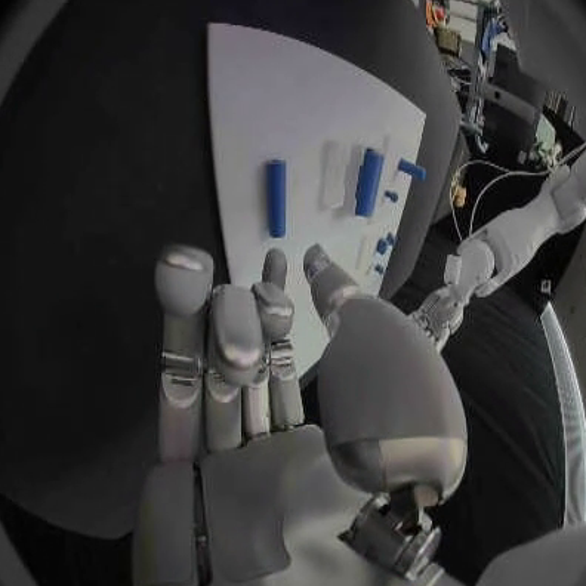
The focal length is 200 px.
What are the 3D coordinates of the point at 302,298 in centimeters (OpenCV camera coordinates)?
(1.3, 0.5, 26.1)

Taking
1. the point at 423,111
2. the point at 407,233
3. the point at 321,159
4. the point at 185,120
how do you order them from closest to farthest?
the point at 185,120, the point at 321,159, the point at 423,111, the point at 407,233

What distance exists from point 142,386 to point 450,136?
32.49 inches

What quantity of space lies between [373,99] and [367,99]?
0.013 m

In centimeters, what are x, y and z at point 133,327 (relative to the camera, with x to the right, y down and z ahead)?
(-12.5, 1.9, 12.6)

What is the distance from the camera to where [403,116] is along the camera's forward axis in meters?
0.232

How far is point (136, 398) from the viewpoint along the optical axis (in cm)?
14.5

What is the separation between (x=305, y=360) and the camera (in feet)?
1.171

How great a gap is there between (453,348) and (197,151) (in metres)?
1.415

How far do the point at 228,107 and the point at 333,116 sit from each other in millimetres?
107

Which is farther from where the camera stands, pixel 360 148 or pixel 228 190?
pixel 360 148

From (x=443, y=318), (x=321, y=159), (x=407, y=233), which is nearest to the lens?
(x=321, y=159)

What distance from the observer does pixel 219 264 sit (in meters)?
0.161

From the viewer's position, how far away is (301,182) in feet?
0.587

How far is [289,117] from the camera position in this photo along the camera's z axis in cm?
13.9

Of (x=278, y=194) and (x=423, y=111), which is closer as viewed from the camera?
(x=278, y=194)

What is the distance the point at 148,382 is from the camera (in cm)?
15.0

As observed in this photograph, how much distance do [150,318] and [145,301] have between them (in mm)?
14

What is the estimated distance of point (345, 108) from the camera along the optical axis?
0.168 m

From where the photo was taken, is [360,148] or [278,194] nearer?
[278,194]

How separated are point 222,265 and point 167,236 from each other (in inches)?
2.04

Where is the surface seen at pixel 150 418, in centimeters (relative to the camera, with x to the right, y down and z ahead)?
(-15.5, 10.3, 16.3)

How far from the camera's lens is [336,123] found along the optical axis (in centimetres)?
17.0
